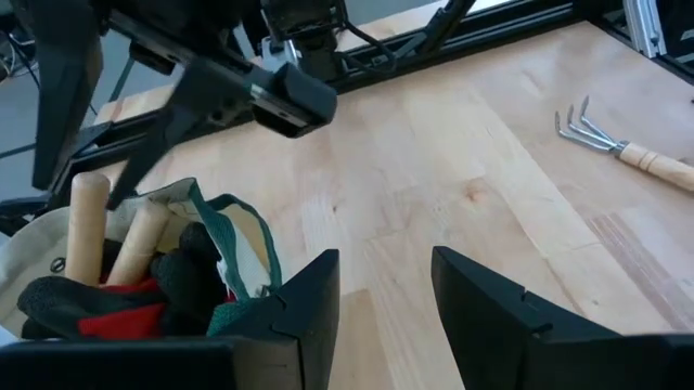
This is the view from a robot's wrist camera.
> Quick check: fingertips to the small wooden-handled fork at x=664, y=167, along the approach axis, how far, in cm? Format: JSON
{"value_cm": 18.1}
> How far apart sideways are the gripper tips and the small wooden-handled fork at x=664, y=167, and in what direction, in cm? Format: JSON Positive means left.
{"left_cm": -24.7}
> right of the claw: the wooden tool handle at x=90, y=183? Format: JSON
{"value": false}
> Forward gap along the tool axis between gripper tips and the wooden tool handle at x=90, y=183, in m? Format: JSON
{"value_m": 0.062}
